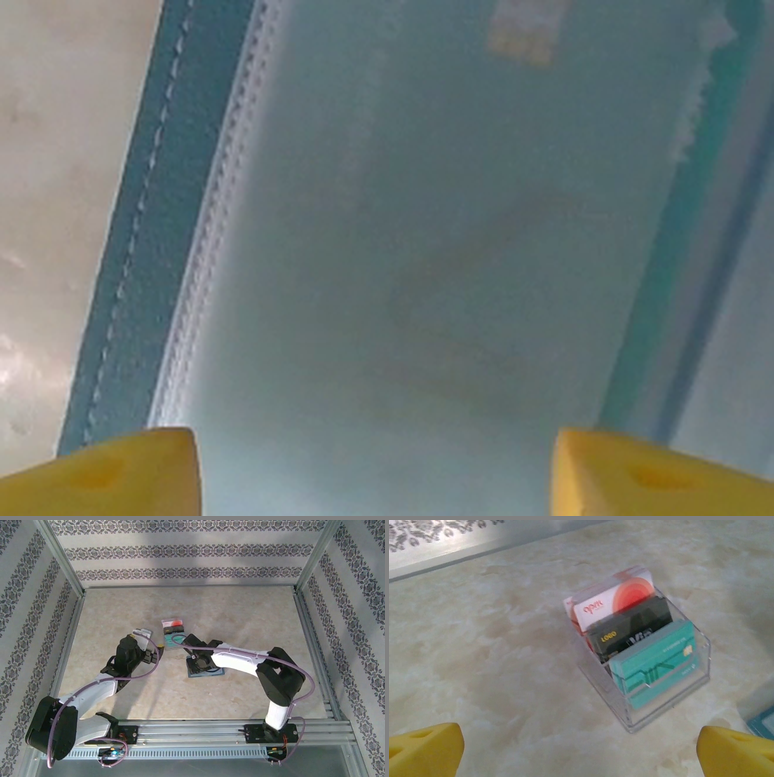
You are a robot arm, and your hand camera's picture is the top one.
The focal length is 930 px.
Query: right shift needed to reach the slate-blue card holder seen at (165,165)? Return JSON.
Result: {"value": false}
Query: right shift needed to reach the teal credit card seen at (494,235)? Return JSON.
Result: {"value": true}
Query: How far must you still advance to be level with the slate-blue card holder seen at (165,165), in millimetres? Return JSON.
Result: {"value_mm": 33}
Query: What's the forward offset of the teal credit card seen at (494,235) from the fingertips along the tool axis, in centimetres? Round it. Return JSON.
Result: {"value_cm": 3}
